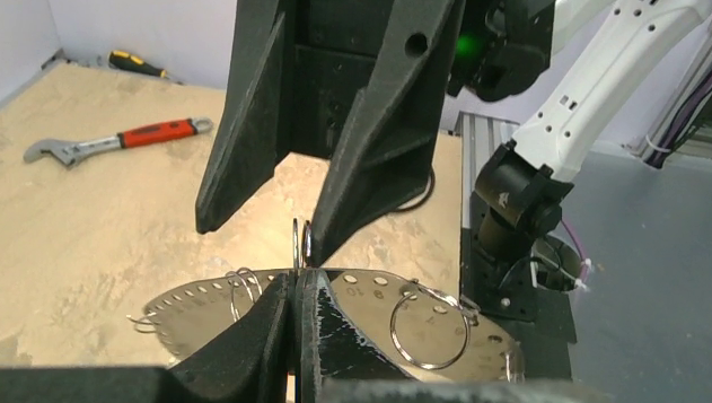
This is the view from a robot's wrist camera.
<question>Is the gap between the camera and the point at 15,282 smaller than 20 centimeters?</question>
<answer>No</answer>
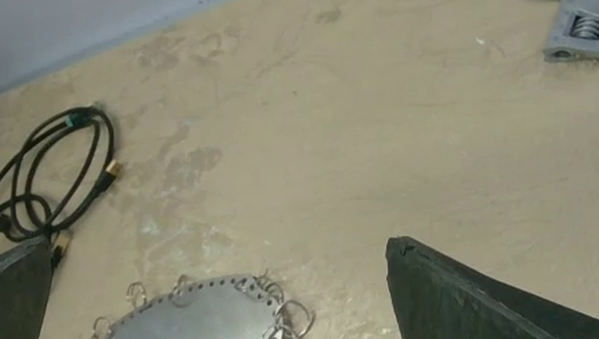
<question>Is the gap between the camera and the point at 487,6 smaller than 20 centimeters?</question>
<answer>No</answer>
